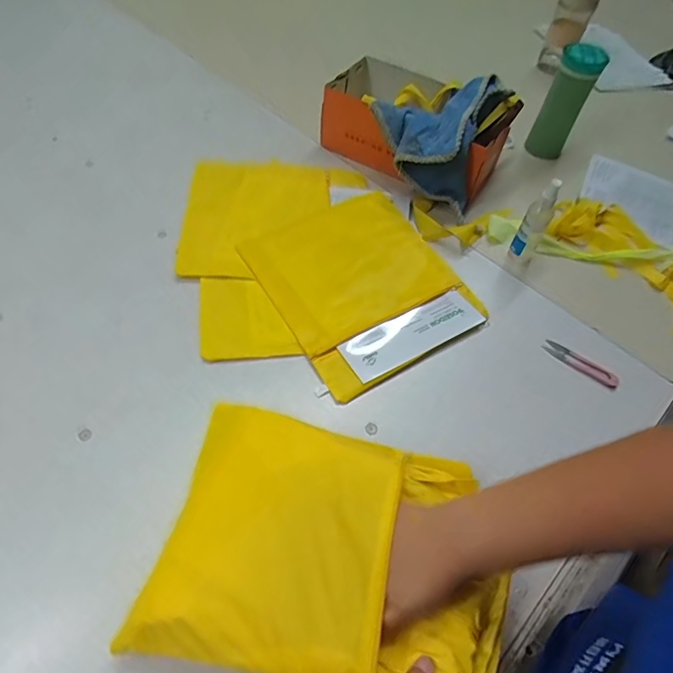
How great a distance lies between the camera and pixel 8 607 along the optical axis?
43.9 cm

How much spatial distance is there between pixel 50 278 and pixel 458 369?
0.576 metres

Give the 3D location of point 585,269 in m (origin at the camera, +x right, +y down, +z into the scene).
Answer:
(0.410, -0.111, 0.797)

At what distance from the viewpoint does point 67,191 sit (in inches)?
30.68

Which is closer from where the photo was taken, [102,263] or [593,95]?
[102,263]

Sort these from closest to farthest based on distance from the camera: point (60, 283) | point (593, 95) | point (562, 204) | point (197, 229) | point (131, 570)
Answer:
1. point (131, 570)
2. point (60, 283)
3. point (197, 229)
4. point (562, 204)
5. point (593, 95)

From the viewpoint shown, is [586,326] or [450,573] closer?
[450,573]

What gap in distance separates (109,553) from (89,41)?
3.539 ft

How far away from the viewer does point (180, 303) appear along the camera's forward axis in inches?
25.83

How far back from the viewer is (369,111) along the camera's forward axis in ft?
2.556

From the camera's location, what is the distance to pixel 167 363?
0.609 m

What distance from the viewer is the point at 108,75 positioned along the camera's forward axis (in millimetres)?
998

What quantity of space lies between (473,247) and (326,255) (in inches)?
9.81

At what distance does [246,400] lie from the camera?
588 millimetres

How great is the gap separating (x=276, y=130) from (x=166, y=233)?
0.312 m

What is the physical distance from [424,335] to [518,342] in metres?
0.137

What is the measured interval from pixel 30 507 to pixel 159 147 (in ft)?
2.029

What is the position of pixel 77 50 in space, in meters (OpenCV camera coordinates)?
(-0.559, -0.618, 1.045)

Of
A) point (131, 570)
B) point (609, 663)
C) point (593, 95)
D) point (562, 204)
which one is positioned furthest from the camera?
point (593, 95)

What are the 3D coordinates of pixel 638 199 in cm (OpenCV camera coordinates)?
(57.4, -26.0, 91.7)

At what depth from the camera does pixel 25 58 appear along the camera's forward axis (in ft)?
3.347

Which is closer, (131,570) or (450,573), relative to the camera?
(450,573)

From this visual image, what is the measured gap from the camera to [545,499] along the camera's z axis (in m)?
0.352
